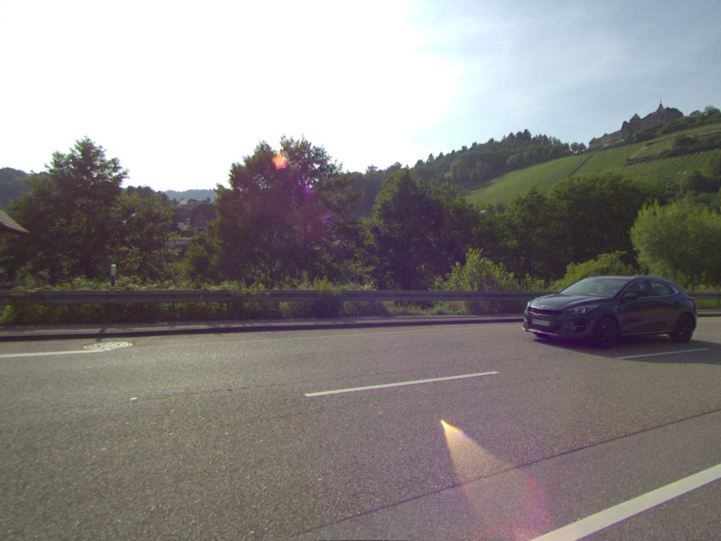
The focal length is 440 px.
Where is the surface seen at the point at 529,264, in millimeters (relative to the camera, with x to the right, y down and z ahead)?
(21443, -739, 56059)

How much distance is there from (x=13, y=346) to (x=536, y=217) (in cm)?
5783

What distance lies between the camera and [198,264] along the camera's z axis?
91.0 feet

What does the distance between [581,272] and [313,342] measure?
2010 centimetres

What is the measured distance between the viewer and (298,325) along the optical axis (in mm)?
10621

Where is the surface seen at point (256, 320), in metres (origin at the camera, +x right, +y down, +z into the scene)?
(-2.50, 1.15, 10.67)

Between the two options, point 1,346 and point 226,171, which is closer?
point 1,346

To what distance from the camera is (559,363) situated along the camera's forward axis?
23.3 ft

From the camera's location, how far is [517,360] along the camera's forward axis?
730 centimetres

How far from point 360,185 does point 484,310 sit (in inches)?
848

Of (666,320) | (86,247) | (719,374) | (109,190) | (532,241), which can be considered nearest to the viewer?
(719,374)

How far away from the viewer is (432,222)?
37103mm

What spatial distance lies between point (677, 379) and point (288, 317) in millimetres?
8201

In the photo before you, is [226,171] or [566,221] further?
[566,221]

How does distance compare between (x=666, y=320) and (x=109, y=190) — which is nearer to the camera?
(x=666, y=320)

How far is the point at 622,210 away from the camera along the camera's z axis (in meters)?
60.9

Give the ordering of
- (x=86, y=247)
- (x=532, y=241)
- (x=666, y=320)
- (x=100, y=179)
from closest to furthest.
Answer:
(x=666, y=320)
(x=86, y=247)
(x=100, y=179)
(x=532, y=241)

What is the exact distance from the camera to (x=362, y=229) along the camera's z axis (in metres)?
35.1

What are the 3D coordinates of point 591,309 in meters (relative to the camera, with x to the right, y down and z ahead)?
(4.99, 0.81, 9.53)

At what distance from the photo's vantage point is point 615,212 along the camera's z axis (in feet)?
193

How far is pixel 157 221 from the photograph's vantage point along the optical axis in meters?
22.4

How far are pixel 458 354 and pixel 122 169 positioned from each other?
2322cm

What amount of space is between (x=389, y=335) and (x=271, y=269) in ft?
66.0
